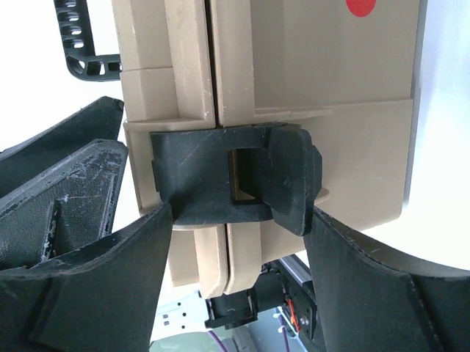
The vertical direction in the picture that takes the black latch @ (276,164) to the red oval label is up.
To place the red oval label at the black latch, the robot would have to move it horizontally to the left in the image.
